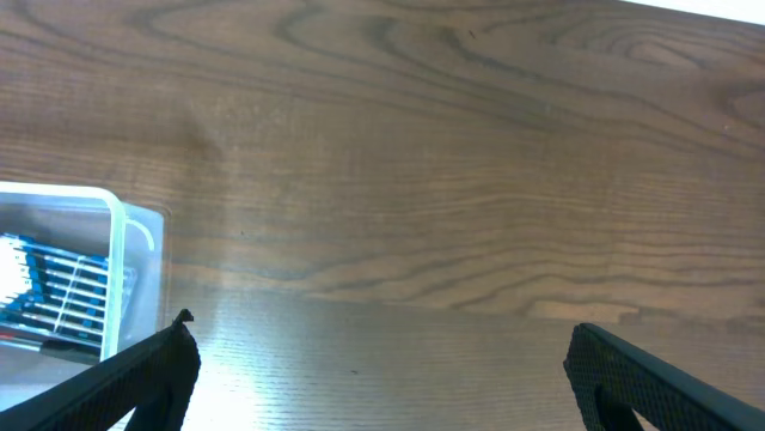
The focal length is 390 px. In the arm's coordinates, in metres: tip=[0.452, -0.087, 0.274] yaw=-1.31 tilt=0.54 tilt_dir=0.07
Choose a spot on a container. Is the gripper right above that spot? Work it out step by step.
Container: pixel (75, 217)
Spot straight below the gripper: (346, 280)
Gap right in the image ≈ -0.248 m
Gap up in the image ≈ 0.057 m
Image right, in the arm's axes = (cos(yaw), sin(yaw)) = (cos(-1.31), sin(-1.31)) = (0.258, -0.966)
Image up, in the arm's axes = (-sin(yaw), cos(yaw)) = (0.966, 0.258)
Move = gap right · image right + gap up · image up = -0.248 · (0.258, -0.966) + 0.057 · (0.966, 0.258) = (-0.009, 0.254) m
New position = tip + move = (0.452, -0.087) + (-0.009, 0.254) = (0.443, 0.167) m
Distance to move = √((-0.009)² + 0.254²) = 0.254 m
Lined up (within 0.02 m)? 0.254 ≥ 0.02, so no
